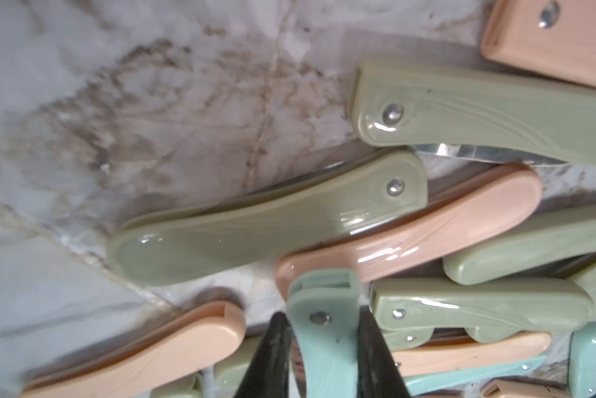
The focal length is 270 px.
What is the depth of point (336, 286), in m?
0.08
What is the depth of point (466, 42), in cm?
7.5
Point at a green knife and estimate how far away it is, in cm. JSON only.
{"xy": [482, 116], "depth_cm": 7.6}
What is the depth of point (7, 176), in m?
0.07
